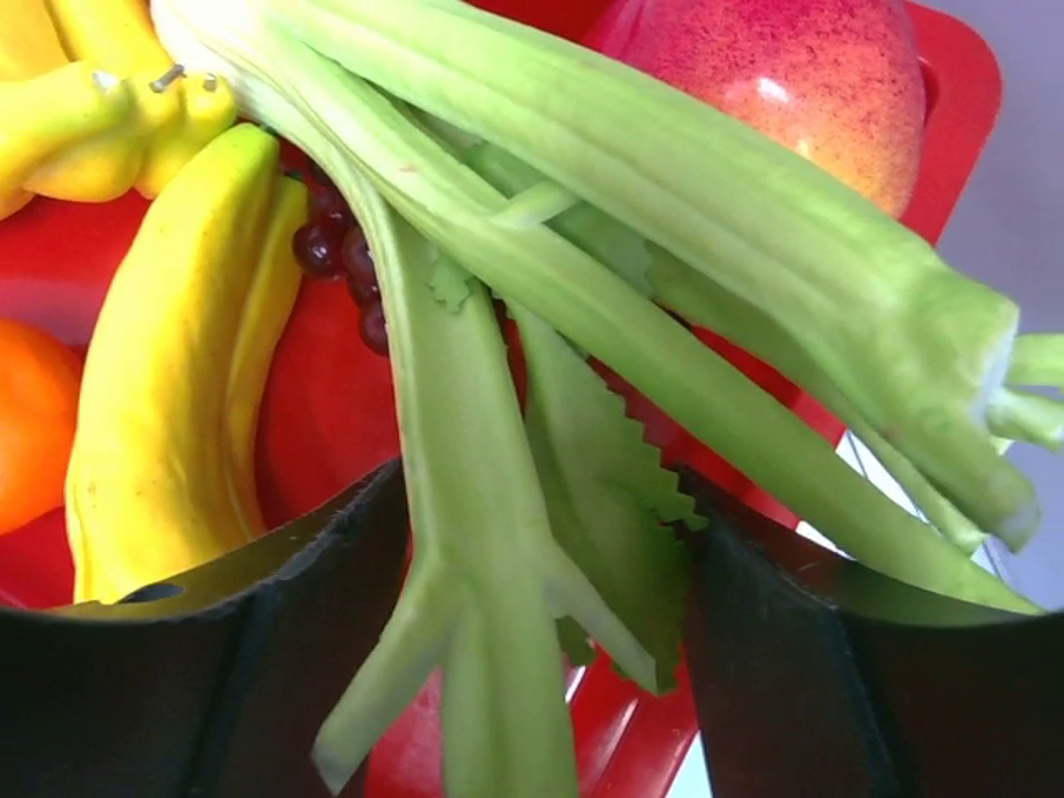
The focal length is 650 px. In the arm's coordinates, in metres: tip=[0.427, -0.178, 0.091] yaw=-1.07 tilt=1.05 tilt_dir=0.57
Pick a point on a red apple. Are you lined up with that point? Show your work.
Red apple: at (782, 67)
Going straight down, the gripper lands at: (534, 476)
Offset right in the image ≈ 0.045 m
Offset up in the image ≈ 0.057 m
Image right, in the arm's axes = (cos(yaw), sin(yaw)) = (cos(-1.07), sin(-1.07)) = (0.480, -0.877)
Image up, in the arm's axes = (-sin(yaw), cos(yaw)) = (0.877, 0.480)
Move = offset right × image right + offset up × image up = 0.045 × (0.480, -0.877) + 0.057 × (0.877, 0.480) = (0.072, -0.012) m
New position = tip + move = (0.427, -0.178) + (0.072, -0.012) = (0.499, -0.190) m
Length of the move = √(0.072² + (-0.012)²) = 0.073 m
Lined up (within 0.02 m)? 0.073 ≥ 0.02, so no
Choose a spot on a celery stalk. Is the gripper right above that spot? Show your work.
Celery stalk: at (699, 183)
Going straight down, the gripper lands at: (534, 476)
Offset right in the image ≈ 0.031 m
Offset up in the image ≈ 0.036 m
Image right, in the arm's axes = (cos(yaw), sin(yaw)) = (cos(-1.07), sin(-1.07)) = (0.480, -0.877)
Image up, in the arm's axes = (-sin(yaw), cos(yaw)) = (0.877, 0.480)
Move = offset right × image right + offset up × image up = 0.031 × (0.480, -0.877) + 0.036 × (0.877, 0.480) = (0.046, -0.010) m
New position = tip + move = (0.427, -0.178) + (0.046, -0.010) = (0.473, -0.188) m
Length of the move = √(0.046² + (-0.010)²) = 0.047 m
Lined up (within 0.02 m)? 0.047 ≥ 0.02, so no
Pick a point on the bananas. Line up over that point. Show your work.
Bananas: at (167, 366)
Going straight down, the gripper lands at: (534, 476)
Offset right in the image ≈ -0.100 m
Offset up in the image ≈ 0.030 m
Image right, in the arm's axes = (cos(yaw), sin(yaw)) = (cos(-1.07), sin(-1.07)) = (0.480, -0.877)
Image up, in the arm's axes = (-sin(yaw), cos(yaw)) = (0.877, 0.480)
Move = offset right × image right + offset up × image up = -0.100 × (0.480, -0.877) + 0.030 × (0.877, 0.480) = (-0.022, 0.102) m
New position = tip + move = (0.427, -0.178) + (-0.022, 0.102) = (0.405, -0.076) m
Length of the move = √((-0.022)² + 0.102²) = 0.104 m
Already lined up (within 0.02 m)? 0.104 ≥ 0.02, so no
